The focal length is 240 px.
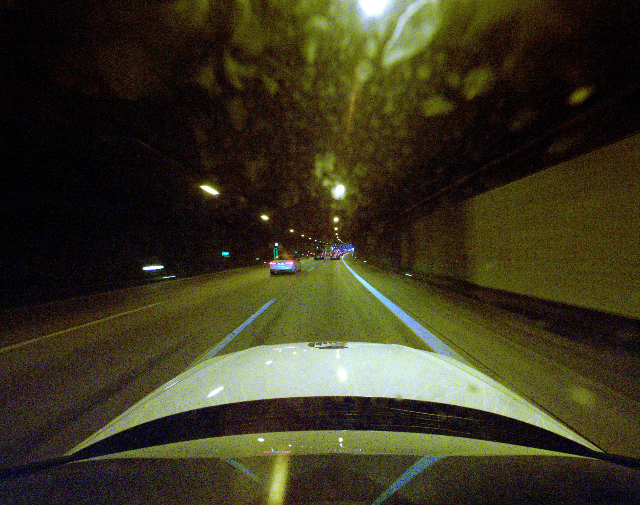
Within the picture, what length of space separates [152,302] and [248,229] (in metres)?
23.1

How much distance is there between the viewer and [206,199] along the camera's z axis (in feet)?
57.1

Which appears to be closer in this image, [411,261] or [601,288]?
[601,288]

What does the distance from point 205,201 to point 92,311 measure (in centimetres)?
1292

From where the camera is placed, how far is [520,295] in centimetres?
692

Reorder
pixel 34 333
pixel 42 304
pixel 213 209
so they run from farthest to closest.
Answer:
pixel 213 209 > pixel 42 304 > pixel 34 333

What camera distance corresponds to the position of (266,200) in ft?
61.2

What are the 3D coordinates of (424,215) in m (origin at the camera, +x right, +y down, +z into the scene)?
(5.61, -1.96, 13.51)

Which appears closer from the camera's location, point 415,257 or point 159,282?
point 159,282

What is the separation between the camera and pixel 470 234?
911 centimetres

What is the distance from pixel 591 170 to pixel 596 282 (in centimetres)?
226

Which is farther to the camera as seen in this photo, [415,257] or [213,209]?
[213,209]

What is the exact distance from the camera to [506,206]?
724cm

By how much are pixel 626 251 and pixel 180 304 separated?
1035cm

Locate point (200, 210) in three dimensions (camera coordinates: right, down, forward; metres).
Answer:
(-10.27, -3.36, 19.89)

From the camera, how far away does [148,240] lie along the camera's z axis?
14.2 metres

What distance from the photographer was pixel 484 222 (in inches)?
325

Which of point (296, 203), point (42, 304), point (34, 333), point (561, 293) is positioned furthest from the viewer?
point (296, 203)

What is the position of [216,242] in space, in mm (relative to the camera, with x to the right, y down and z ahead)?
(-10217, -856, 22679)

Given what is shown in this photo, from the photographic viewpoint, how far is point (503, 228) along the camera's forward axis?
24.2 feet

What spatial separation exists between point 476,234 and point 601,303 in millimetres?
4274

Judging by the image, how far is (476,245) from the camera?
28.8 ft

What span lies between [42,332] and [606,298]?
36.6 ft
